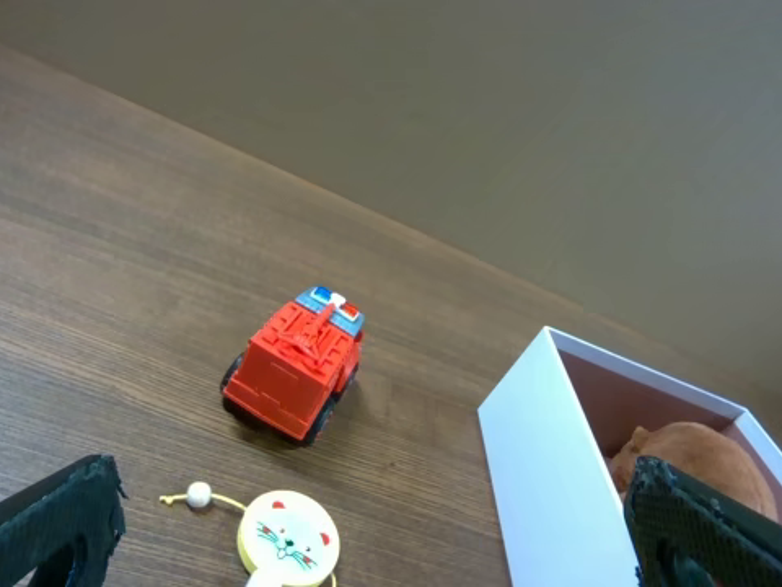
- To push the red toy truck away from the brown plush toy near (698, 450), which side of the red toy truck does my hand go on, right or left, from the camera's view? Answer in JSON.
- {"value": "right"}
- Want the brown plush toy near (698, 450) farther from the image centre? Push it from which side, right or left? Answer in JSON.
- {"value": "left"}
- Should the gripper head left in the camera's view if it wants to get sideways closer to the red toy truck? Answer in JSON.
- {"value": "yes"}
